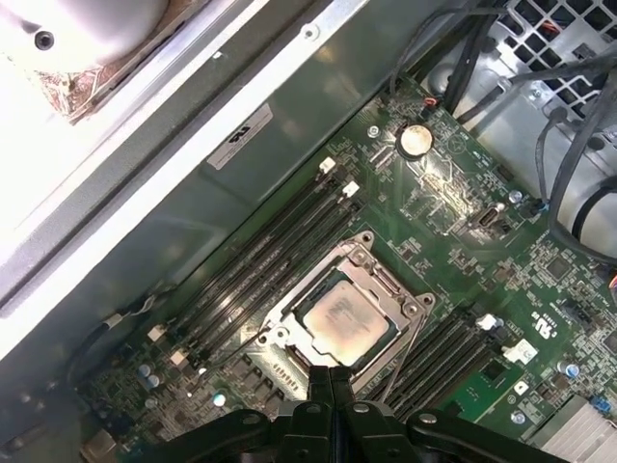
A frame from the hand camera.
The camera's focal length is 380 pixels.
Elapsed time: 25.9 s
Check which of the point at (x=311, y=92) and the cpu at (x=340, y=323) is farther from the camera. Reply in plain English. The cpu at (x=340, y=323).
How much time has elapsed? The elapsed time is 25.9 seconds.
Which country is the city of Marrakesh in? Morocco
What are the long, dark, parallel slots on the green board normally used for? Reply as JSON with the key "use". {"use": "holding memory modules"}
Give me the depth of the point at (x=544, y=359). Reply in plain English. About 0.242 meters.
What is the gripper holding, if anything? The gripper doesn't appear to be holding anything.
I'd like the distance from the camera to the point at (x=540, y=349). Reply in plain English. The camera is 0.242 meters from the point at (x=540, y=349).
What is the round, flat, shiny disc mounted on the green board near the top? A coin cell battery
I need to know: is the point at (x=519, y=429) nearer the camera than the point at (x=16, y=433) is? no
